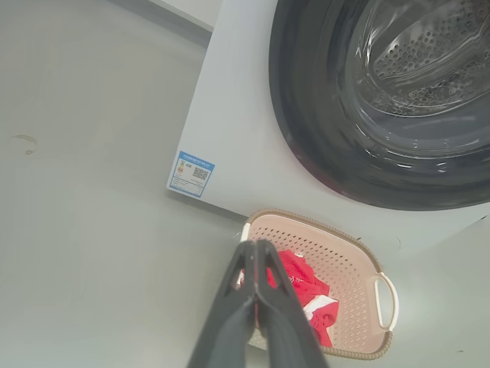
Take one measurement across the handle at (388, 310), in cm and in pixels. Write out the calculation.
Physical size ≈ 11.4 cm
Opposite edges: (383, 273), (391, 331)
Apparent size = sqrt((391 - 383)^2 + (331 - 273)^2) = 59 px
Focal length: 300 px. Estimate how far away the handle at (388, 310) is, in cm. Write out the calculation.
Depth = focal length * physical size / apparent size = 300 * 11.4 / 59 = 58.0 cm
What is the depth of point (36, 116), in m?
0.633
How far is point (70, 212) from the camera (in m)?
0.555
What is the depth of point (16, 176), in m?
0.547
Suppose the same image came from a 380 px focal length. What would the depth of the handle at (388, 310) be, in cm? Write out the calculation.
Depth = focal length * physical size / apparent size = 380 * 11.4 / 59 = 73.4 cm
